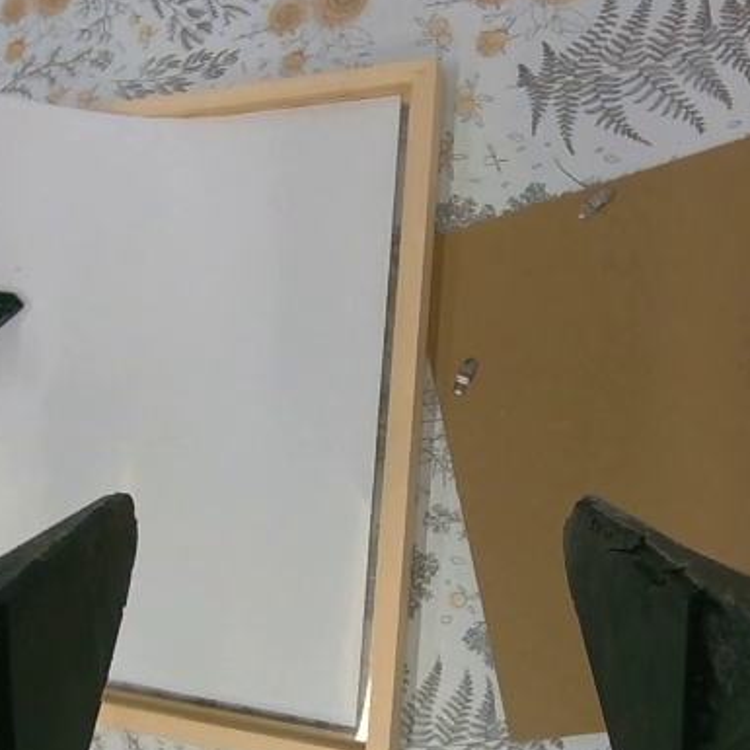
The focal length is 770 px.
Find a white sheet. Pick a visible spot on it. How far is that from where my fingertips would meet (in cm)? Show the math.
Where the fingertips would meet: at (346, 513), depth ≈ 14.9 cm
White sheet: at (197, 263), depth ≈ 53.8 cm
Forward = object depth − fingertip depth = 53.8 − 14.9 = 38.9 cm
Right of the fingertips ≈ -11.0 cm
Down from the fingertips ≈ -13.0 cm
Total distance = √(forward² + right² + down²) = √(38.9² + (-11.0)² + (-13.0)²) = 42.5 cm
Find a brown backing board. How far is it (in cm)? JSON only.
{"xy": [739, 353], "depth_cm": 41.2}
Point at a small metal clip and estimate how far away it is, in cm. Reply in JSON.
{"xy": [466, 373], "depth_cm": 46.3}
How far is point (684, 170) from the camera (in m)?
0.43
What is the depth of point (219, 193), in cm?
53.9
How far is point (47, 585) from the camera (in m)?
0.11
